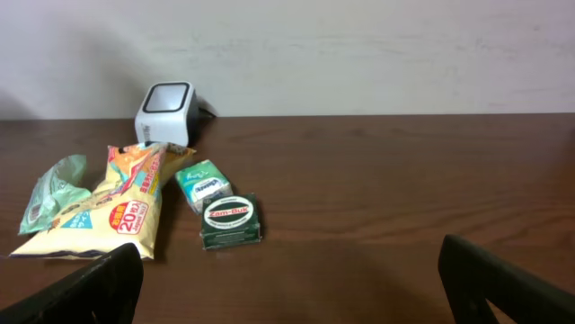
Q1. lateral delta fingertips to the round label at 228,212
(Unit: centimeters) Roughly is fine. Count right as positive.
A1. -6

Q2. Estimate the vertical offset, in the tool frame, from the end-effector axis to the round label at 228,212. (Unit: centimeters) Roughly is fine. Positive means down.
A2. 12

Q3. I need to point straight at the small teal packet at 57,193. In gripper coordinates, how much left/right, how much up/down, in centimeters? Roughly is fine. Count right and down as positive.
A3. -27, 11

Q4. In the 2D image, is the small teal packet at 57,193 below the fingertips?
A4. no

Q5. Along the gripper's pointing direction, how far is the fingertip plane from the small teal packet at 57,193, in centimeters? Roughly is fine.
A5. 22

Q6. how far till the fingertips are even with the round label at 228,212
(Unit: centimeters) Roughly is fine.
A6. 20

